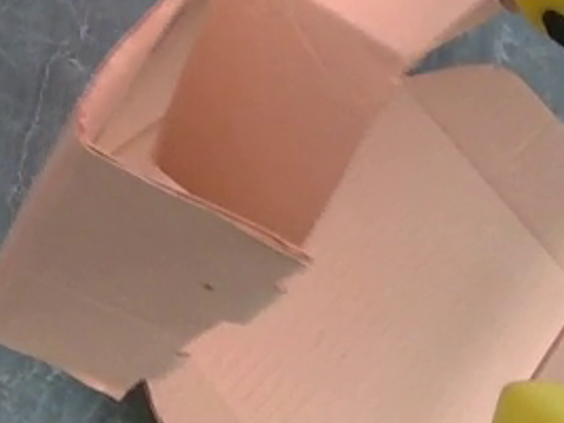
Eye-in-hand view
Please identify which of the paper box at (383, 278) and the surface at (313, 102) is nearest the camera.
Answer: surface at (313, 102)
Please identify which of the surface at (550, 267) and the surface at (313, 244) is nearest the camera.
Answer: surface at (313, 244)
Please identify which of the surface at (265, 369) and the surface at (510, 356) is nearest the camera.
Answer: surface at (265, 369)
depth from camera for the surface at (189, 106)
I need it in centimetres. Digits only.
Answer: 14.9
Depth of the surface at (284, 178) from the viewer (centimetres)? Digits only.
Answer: 14.6
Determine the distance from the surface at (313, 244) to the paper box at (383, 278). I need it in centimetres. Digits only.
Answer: 2.7
